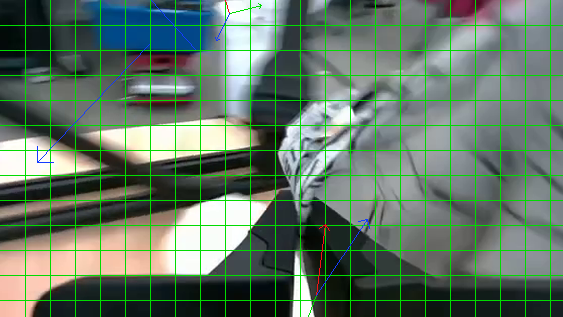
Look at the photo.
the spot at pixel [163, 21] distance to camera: 1.5 m.
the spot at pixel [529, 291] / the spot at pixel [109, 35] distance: 1.8 m.
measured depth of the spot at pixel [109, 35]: 1.5 m.
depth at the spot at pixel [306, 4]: 0.4 m.
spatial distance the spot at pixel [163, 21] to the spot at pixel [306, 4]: 1.4 m.
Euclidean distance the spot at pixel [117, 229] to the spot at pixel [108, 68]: 2.1 m.
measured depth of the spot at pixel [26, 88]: 1.8 m.
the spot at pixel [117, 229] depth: 0.4 m.
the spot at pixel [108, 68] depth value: 2.1 m.
